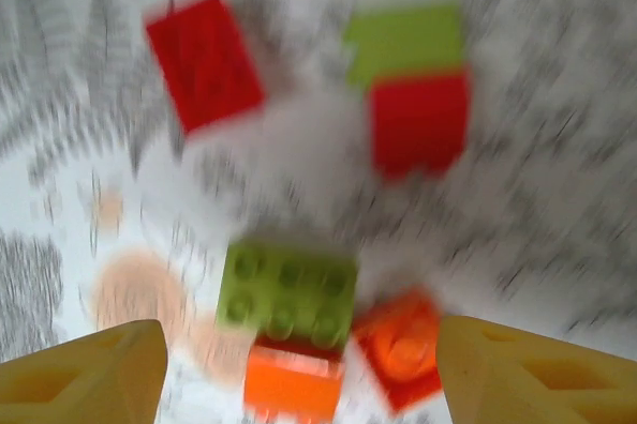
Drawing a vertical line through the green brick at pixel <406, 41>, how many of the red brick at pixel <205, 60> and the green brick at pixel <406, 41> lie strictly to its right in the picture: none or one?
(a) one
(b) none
b
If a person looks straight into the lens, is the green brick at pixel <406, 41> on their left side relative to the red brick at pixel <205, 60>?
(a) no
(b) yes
b
